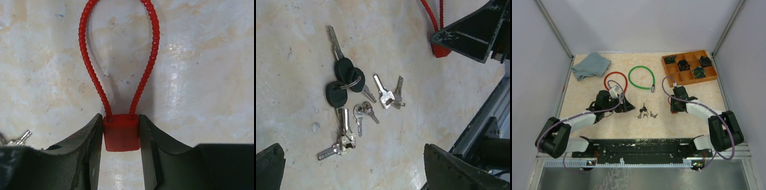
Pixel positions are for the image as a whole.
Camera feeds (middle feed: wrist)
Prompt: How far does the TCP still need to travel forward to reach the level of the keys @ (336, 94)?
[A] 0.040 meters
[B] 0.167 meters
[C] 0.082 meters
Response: C

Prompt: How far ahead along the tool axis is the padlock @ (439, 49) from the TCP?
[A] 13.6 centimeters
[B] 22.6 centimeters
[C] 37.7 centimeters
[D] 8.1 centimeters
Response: B

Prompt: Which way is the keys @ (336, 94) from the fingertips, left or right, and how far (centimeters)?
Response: 1.7 centimeters left

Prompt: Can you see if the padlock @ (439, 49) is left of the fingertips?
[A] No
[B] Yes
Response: A

